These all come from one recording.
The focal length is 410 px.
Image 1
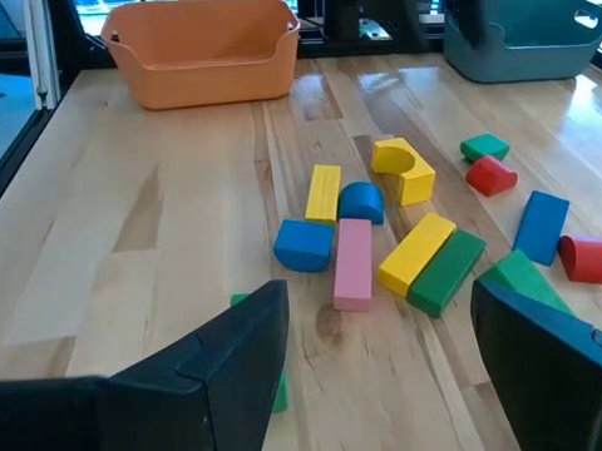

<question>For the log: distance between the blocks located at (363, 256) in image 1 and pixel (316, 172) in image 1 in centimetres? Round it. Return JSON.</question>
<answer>{"answer_cm": 11}</answer>
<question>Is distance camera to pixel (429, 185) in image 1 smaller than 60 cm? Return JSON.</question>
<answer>{"answer": true}</answer>
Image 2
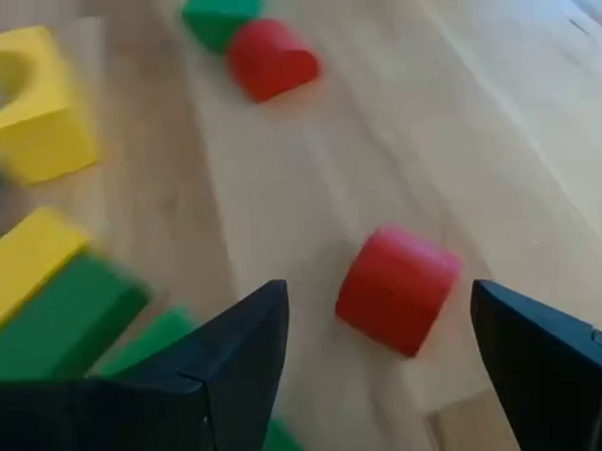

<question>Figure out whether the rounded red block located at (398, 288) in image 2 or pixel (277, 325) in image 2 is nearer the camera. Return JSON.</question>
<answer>{"answer": "pixel (277, 325) in image 2"}</answer>
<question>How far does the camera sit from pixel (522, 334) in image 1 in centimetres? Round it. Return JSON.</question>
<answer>{"answer_cm": 8}</answer>
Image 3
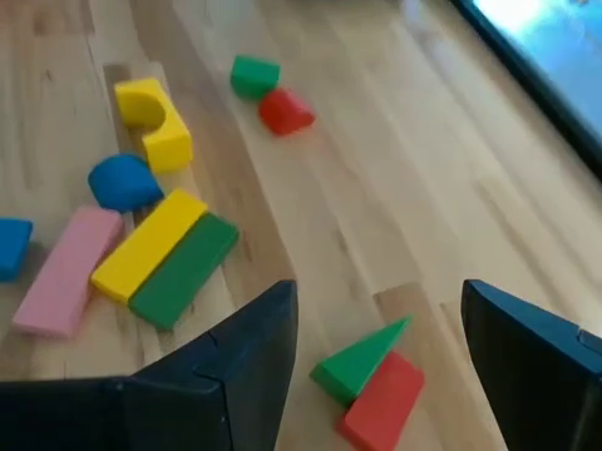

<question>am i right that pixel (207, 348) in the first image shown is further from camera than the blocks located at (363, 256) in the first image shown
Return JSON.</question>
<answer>{"answer": false}</answer>
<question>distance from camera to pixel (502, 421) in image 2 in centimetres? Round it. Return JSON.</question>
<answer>{"answer_cm": 11}</answer>
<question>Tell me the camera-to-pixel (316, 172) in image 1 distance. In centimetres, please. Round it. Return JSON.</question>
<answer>{"answer_cm": 36}</answer>
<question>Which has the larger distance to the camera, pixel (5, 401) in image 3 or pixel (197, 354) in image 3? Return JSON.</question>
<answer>{"answer": "pixel (197, 354) in image 3"}</answer>
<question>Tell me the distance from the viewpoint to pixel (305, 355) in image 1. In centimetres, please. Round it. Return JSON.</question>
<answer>{"answer_cm": 25}</answer>
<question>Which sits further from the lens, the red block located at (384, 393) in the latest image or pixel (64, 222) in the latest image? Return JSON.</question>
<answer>{"answer": "pixel (64, 222) in the latest image"}</answer>
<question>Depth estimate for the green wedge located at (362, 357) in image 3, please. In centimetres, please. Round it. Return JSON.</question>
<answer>{"answer_cm": 22}</answer>
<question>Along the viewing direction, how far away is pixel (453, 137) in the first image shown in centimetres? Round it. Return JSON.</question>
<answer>{"answer_cm": 42}</answer>
